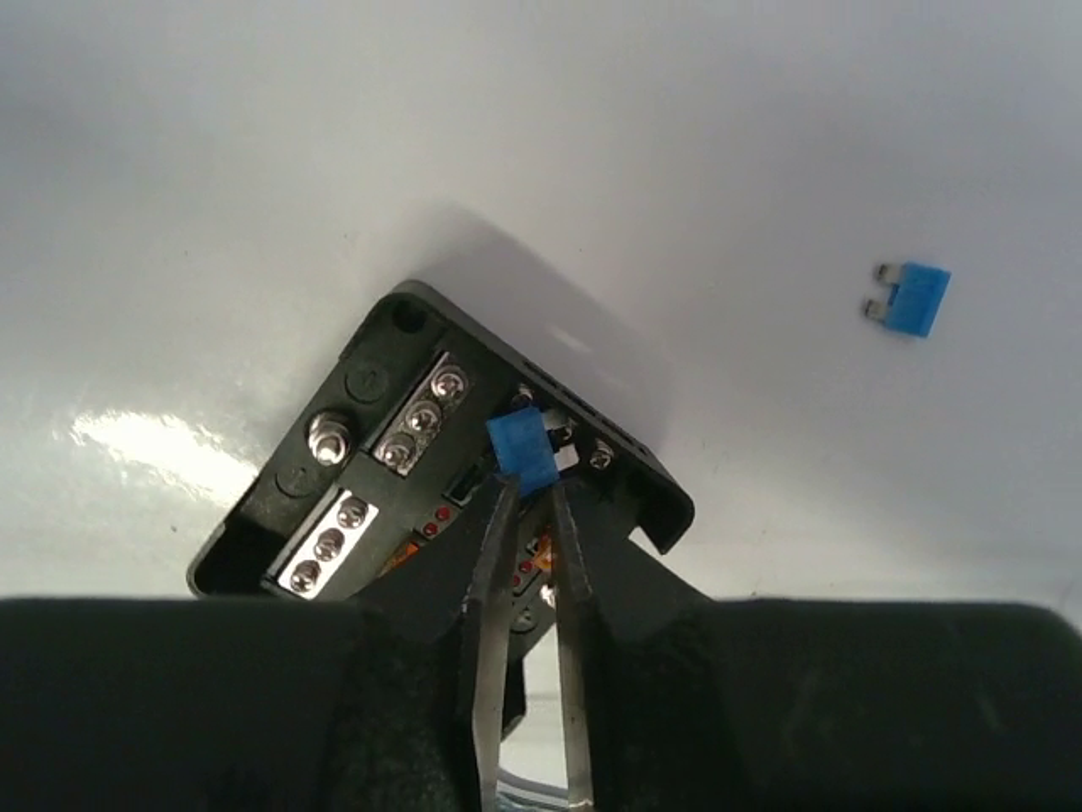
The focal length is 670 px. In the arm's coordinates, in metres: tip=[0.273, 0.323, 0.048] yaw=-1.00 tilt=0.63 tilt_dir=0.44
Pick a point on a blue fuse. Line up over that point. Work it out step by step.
Blue fuse: pixel (918, 286)
Spot straight below the gripper: (520, 490)
Error right in the image ≈ 0.109 m
Error up in the image ≈ 0.042 m
Image right, in the arm's axes = (cos(yaw), sin(yaw)) = (cos(-1.00), sin(-1.00)) = (0.540, -0.841)
Image up, in the arm's axes = (-sin(yaw), cos(yaw)) = (0.841, 0.540)
Move = error right × image right + error up × image up = 0.109 × (0.540, -0.841) + 0.042 × (0.841, 0.540) = (0.094, -0.069) m
Goal = tip + move = (0.273, 0.323) + (0.094, -0.069) = (0.367, 0.254) m
Distance to move = √(0.094² + (-0.069)²) = 0.117 m
Lined up already (within 0.02 m)? 0.117 ≥ 0.02, so no
